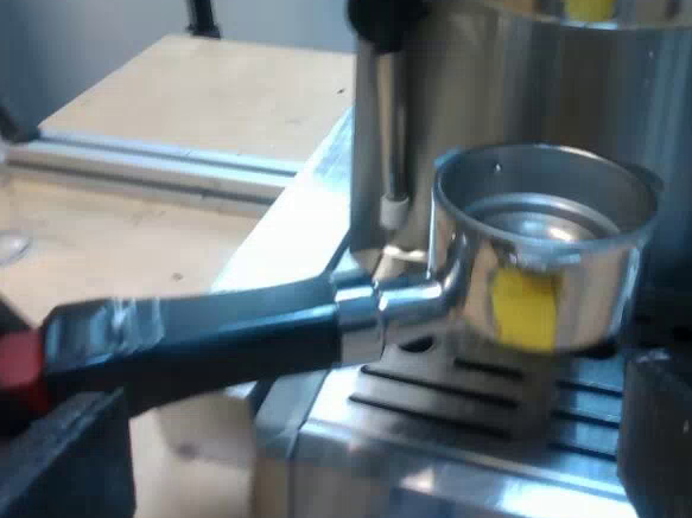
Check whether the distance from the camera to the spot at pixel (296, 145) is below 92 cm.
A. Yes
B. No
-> A. Yes
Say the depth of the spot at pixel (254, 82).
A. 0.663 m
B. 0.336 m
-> A. 0.663 m
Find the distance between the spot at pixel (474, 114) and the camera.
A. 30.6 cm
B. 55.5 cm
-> A. 30.6 cm
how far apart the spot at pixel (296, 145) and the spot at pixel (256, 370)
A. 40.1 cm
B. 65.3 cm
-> A. 40.1 cm
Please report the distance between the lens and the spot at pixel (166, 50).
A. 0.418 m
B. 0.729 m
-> B. 0.729 m
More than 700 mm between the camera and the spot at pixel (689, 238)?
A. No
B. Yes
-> A. No
